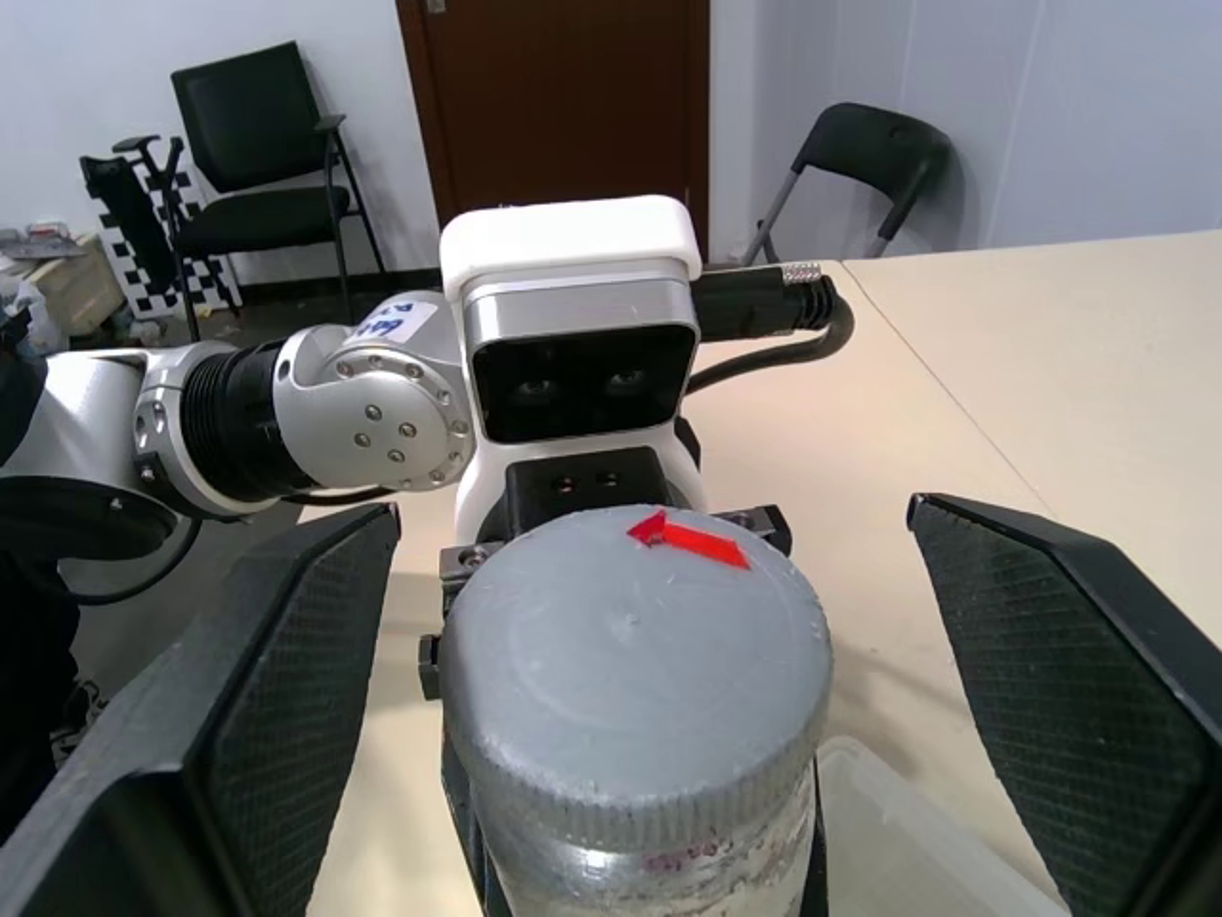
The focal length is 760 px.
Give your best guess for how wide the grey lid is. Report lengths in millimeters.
42
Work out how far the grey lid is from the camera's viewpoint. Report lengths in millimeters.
76
